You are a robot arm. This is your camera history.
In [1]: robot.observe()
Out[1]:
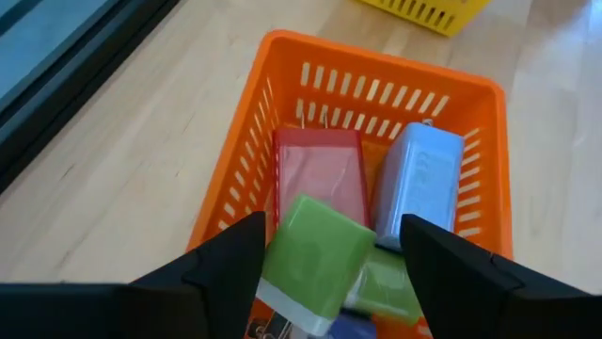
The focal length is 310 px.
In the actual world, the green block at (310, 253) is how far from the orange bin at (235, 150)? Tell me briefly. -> The distance is about 1.9in.
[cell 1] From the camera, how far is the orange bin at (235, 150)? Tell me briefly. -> 4.7in or so.
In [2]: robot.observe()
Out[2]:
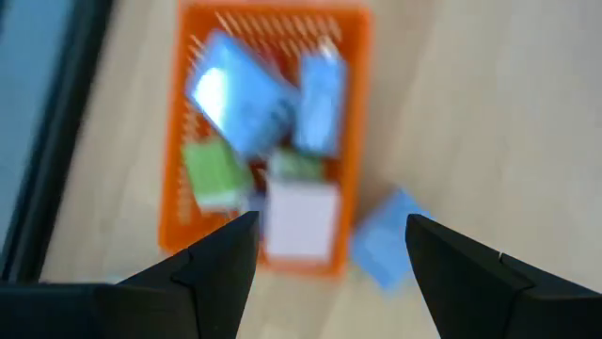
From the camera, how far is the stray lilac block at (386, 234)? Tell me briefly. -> The stray lilac block at (386, 234) sits about 7.6in away.
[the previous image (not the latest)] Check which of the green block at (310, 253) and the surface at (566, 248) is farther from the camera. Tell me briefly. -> I think the surface at (566, 248).
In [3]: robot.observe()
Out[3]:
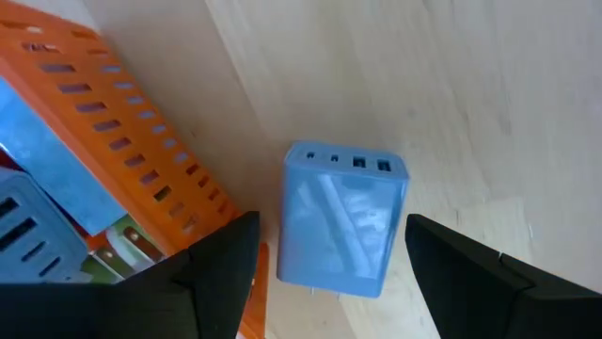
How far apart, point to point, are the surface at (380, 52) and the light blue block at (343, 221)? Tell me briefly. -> Straight line: 2.6in.
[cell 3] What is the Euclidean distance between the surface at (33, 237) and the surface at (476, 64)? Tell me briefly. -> roughly 6.6in
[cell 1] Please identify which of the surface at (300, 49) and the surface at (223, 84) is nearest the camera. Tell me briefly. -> Going with the surface at (300, 49).
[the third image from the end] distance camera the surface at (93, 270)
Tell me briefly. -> Estimated at 5.8in.
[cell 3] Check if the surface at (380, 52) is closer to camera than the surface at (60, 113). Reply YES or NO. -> NO
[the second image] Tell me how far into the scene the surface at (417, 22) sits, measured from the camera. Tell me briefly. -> The depth is 8.5in.
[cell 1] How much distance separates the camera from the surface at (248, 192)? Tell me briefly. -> Estimated at 5.6in.
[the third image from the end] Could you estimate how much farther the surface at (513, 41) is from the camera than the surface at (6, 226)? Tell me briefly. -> About 3.1in further away.
